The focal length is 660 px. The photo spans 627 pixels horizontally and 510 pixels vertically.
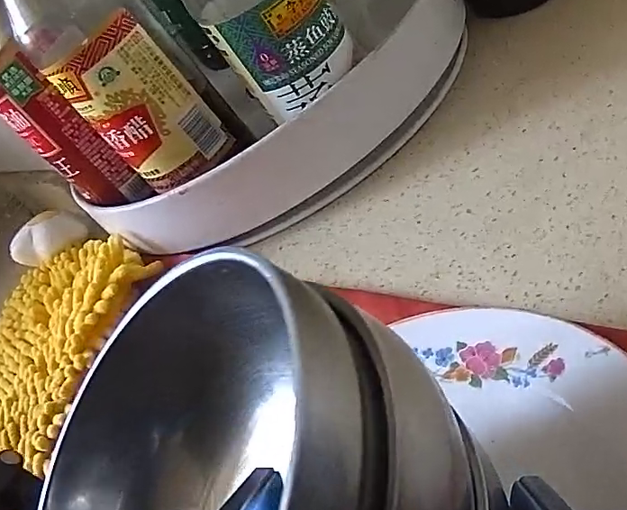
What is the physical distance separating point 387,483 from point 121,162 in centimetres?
33.3

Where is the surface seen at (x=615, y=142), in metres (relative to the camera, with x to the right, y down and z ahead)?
(0.140, -0.055, 0.291)

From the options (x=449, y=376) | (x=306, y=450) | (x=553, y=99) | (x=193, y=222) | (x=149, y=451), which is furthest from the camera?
(x=193, y=222)

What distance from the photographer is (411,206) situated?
336mm

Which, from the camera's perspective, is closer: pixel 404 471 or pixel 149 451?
pixel 404 471

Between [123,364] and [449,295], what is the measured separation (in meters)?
0.158

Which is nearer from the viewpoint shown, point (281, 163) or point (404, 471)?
point (404, 471)

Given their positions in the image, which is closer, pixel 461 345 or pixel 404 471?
pixel 404 471

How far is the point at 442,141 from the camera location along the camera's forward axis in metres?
0.359

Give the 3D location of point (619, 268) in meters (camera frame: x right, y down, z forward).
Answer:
(0.119, 0.004, 0.246)

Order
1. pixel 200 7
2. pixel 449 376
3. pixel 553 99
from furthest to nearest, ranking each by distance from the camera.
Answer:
pixel 553 99
pixel 200 7
pixel 449 376

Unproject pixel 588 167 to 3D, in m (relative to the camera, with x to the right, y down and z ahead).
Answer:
(0.125, -0.043, 0.290)

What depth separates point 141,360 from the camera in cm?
17.1

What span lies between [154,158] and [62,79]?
0.218 feet

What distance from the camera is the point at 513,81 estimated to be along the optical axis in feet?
1.190

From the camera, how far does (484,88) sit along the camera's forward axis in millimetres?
372

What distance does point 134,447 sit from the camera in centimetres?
17.1

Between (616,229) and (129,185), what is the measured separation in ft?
0.912

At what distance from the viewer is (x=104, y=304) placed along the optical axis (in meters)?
0.368

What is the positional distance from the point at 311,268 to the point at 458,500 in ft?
0.798

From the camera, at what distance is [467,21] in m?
0.434

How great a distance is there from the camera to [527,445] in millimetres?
185

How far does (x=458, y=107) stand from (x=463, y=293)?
138 millimetres
